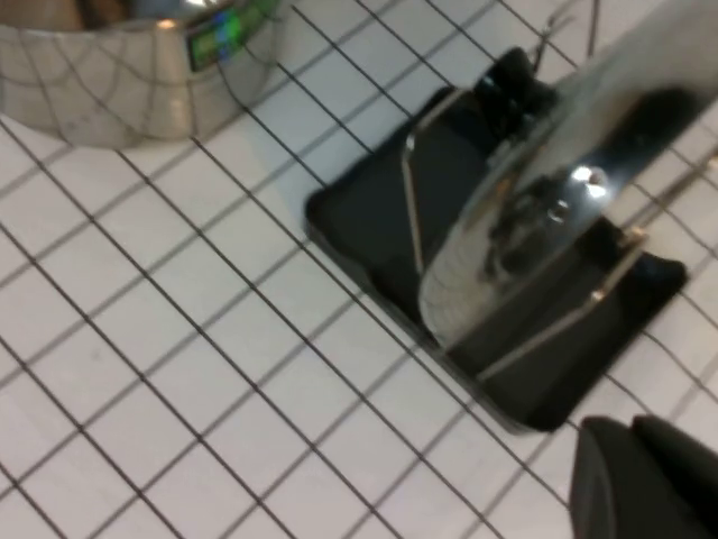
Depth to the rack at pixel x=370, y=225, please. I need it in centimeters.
Depth: 44.8 centimeters.
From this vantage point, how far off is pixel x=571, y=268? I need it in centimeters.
Roughly 46.0 centimeters.
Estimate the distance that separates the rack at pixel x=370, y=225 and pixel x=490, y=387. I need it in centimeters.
About 13.0 centimeters, straight-line.
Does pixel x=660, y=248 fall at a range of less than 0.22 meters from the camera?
No
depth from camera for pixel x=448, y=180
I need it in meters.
Pixel x=448, y=180 sits about 0.467 meters away.
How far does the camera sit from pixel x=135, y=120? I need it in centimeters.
39.8 centimeters from the camera.
